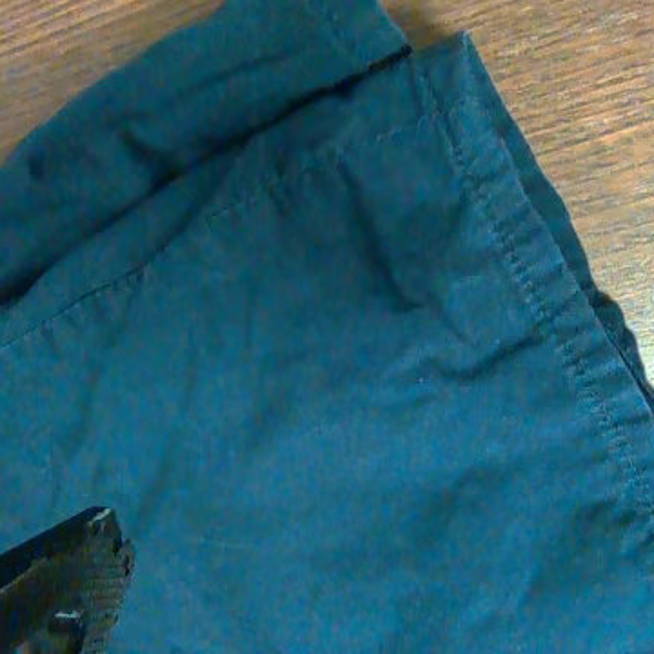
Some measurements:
Distance from the claw tips to the navy garment at (246, 326) is estimated at 0.10 meters.
